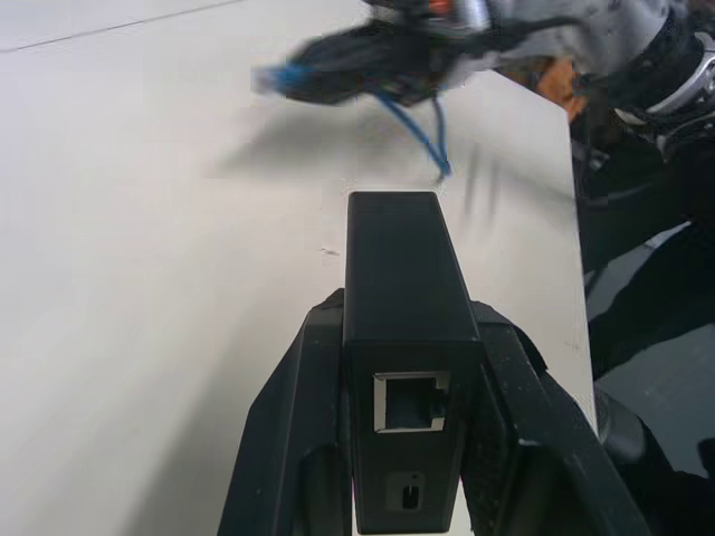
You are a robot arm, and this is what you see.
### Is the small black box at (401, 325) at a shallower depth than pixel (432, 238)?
Yes

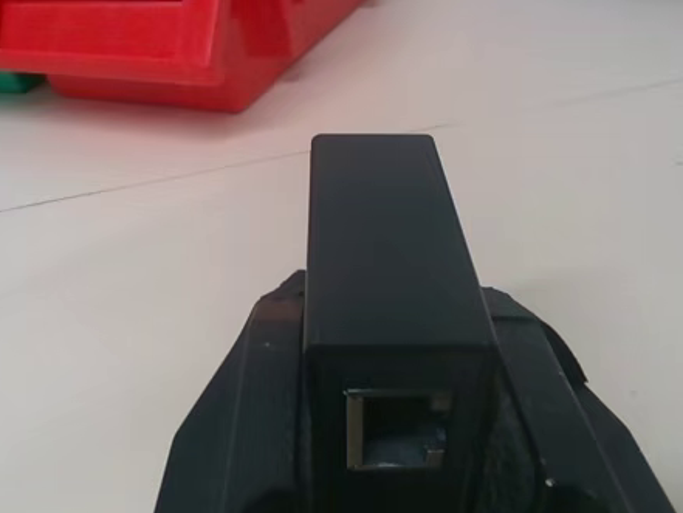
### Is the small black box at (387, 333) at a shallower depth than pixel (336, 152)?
Yes

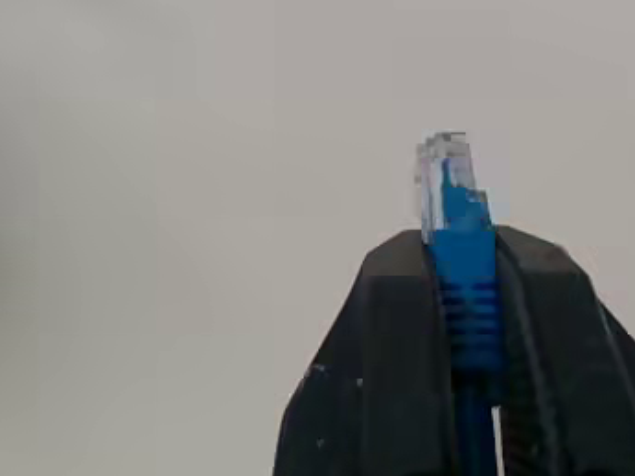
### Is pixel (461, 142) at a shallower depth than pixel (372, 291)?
No

